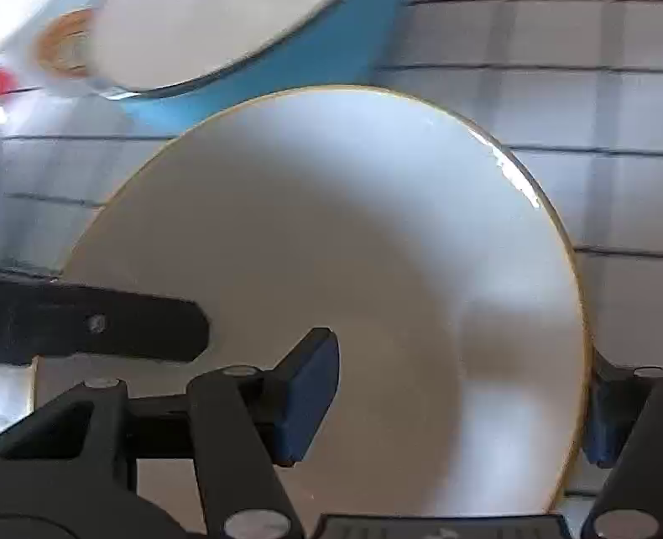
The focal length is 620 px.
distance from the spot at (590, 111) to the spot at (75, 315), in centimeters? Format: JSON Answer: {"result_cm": 18.2}
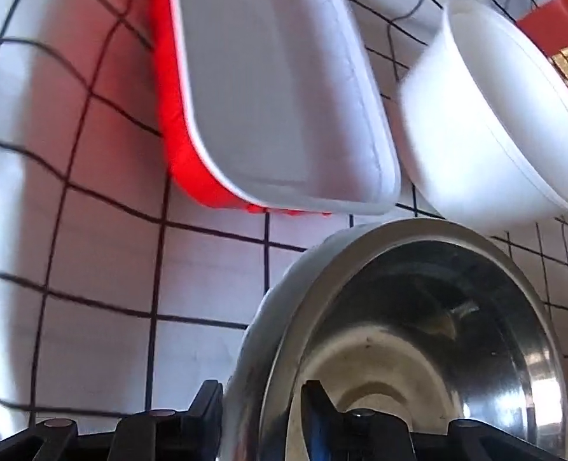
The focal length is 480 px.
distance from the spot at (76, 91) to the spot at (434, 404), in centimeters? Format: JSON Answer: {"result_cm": 19.1}
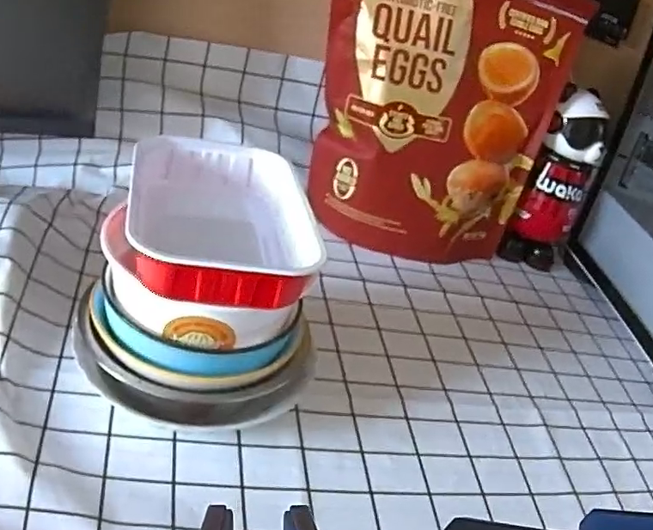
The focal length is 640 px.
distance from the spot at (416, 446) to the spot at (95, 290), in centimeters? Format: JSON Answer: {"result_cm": 27.7}
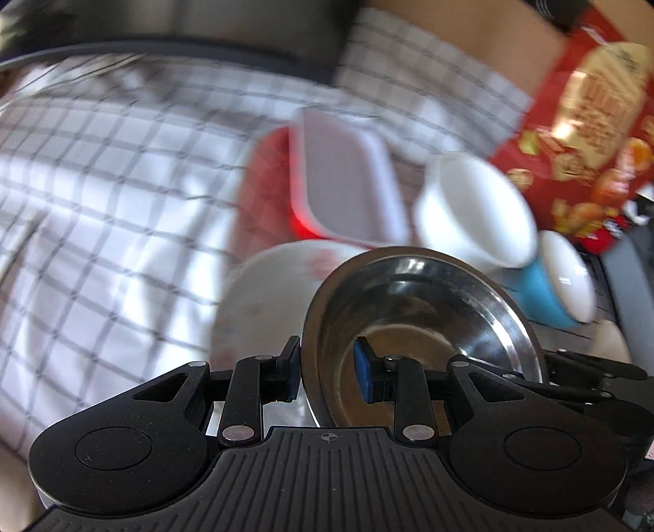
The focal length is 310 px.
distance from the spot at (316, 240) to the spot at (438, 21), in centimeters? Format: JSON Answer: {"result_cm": 36.1}
